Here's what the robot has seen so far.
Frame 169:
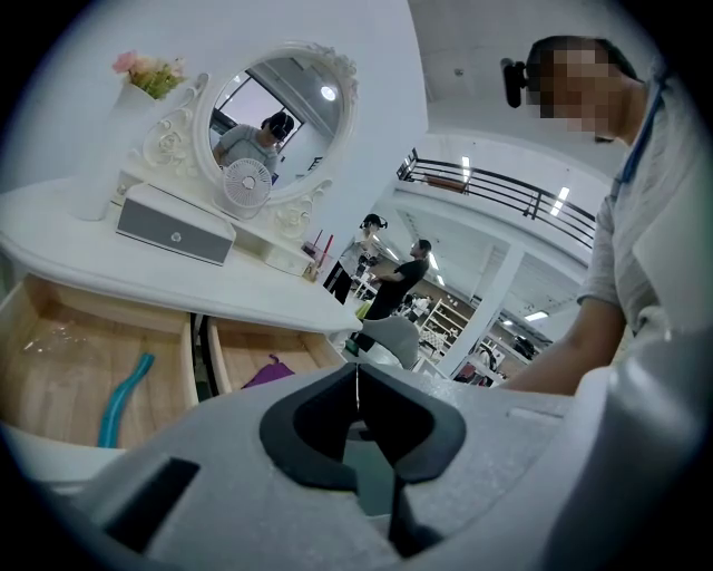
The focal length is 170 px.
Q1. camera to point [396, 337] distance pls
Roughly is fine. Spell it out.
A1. one hundred nineteen centimetres

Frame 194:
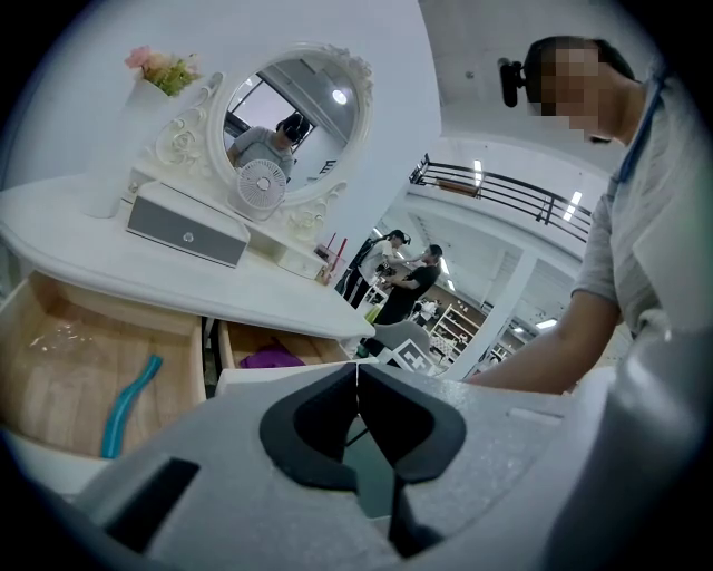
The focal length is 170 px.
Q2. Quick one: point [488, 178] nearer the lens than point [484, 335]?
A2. no

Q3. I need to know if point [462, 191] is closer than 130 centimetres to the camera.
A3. no

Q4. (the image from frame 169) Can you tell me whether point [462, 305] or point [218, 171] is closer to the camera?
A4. point [218, 171]

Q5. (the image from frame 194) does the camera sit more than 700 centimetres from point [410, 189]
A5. no

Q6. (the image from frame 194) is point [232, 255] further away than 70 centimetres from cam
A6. no

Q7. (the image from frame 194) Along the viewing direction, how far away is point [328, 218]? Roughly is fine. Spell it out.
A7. seventy-one centimetres

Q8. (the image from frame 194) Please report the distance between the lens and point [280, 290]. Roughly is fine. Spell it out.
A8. forty-one centimetres

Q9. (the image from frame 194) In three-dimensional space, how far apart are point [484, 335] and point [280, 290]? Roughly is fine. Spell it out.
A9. two hundred thirty-nine centimetres

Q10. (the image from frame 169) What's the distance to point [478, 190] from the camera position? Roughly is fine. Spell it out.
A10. two hundred fifty-nine centimetres

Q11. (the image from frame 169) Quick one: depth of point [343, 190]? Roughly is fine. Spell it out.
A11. seventy-four centimetres

